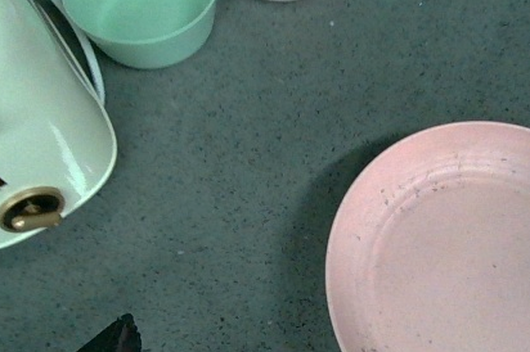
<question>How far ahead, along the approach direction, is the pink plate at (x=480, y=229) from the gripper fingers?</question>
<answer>8.5 inches</answer>
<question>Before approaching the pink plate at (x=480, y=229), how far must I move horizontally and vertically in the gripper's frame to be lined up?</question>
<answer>right 4.4 inches and down 4.2 inches</answer>
